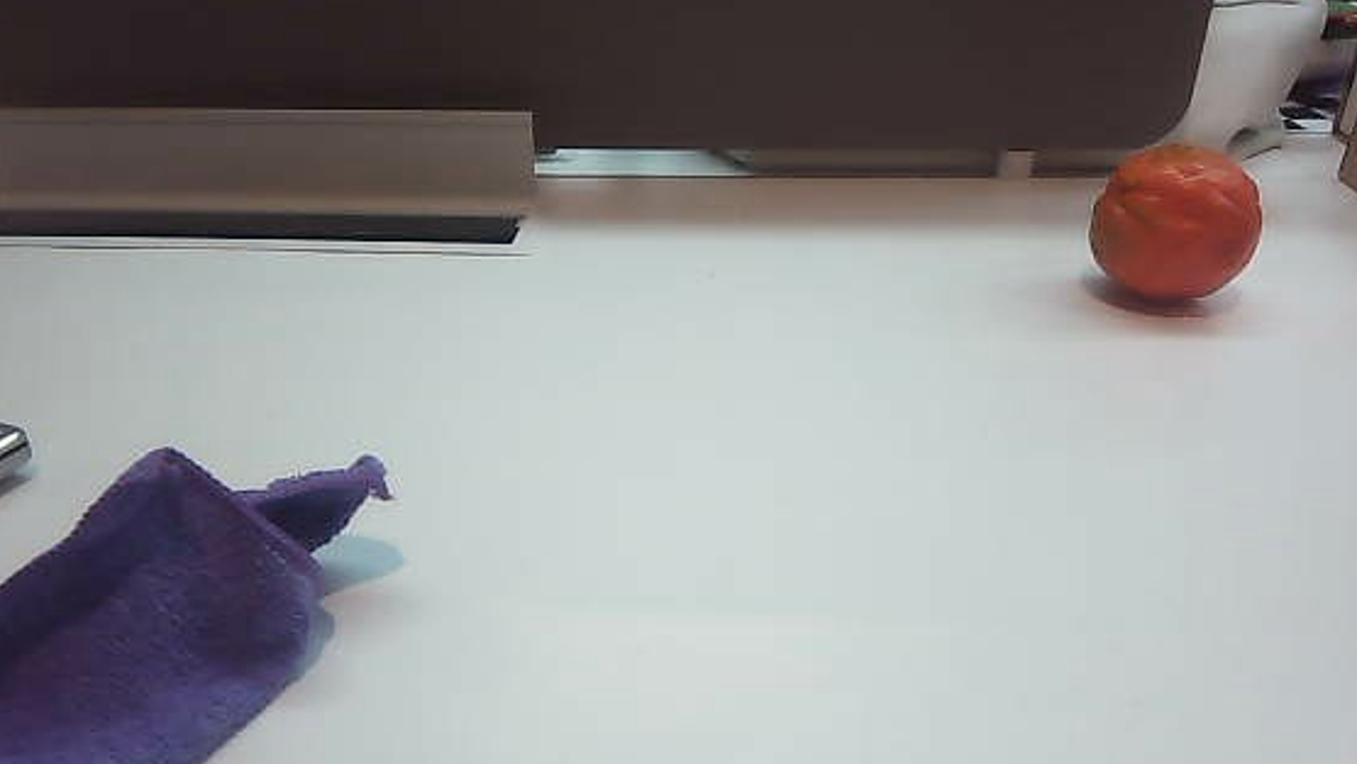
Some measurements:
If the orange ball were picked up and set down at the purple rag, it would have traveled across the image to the left.
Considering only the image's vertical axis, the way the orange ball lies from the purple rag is up.
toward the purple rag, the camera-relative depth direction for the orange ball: closer
